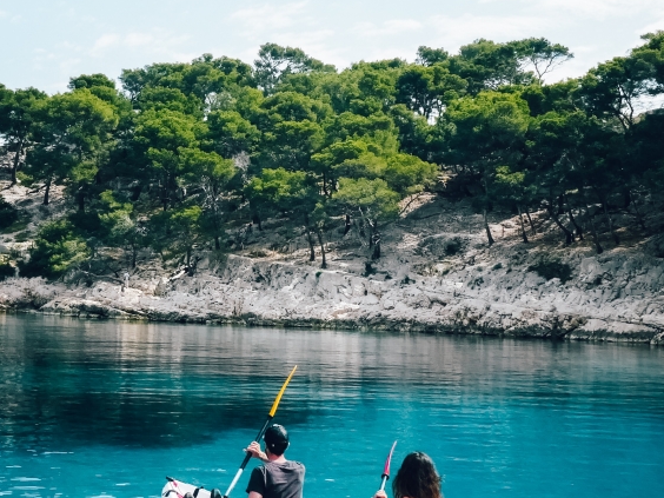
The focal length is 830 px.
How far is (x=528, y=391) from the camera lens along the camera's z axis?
91.7ft

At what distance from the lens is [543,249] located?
60030 millimetres

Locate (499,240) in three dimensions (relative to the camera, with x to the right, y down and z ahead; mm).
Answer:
(12813, -616, 63937)

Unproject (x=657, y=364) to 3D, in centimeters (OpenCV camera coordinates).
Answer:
(1485, 527, 3804)

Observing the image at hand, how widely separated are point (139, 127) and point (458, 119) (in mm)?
30388

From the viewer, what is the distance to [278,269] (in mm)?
65943

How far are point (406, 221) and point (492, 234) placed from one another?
8.33 meters

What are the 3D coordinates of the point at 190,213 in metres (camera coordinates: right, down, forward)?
(-11.85, -2.94, 69.66)

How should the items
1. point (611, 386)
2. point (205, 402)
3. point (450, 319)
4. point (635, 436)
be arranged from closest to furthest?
point (635, 436), point (205, 402), point (611, 386), point (450, 319)

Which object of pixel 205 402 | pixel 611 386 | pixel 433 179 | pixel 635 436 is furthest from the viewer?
pixel 433 179

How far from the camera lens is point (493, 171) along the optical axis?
6400cm

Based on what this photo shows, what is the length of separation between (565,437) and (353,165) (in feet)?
154

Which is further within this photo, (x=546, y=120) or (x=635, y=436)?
(x=546, y=120)

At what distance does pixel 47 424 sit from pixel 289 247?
168 ft

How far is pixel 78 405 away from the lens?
22845 mm

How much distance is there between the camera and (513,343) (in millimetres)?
50137

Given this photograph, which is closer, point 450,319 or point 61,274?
point 450,319

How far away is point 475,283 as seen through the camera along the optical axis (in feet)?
195

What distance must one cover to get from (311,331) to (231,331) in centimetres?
567

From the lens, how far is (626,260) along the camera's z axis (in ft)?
177

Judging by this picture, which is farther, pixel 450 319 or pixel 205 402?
pixel 450 319

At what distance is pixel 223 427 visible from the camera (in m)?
20.3

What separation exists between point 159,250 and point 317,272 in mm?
15791
